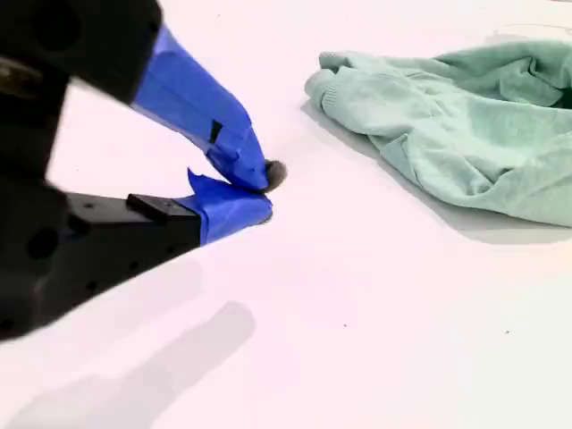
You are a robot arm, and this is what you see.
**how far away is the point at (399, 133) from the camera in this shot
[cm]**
22 cm.

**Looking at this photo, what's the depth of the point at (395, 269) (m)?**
0.18 m.

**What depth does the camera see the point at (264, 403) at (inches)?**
5 in.

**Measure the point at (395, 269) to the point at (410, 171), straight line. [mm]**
67 mm.

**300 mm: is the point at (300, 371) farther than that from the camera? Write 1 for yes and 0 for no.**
0

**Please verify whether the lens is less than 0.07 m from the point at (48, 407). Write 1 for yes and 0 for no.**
0

